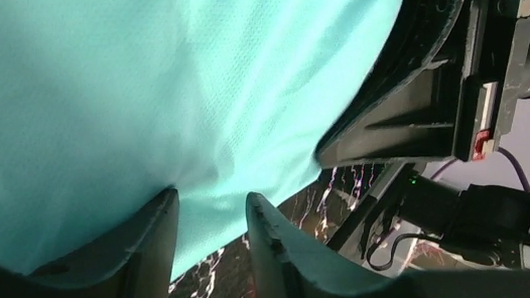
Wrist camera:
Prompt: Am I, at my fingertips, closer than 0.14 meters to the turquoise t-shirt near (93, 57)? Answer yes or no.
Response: yes

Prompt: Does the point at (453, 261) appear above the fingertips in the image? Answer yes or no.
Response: no

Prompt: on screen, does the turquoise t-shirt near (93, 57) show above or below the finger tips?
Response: above

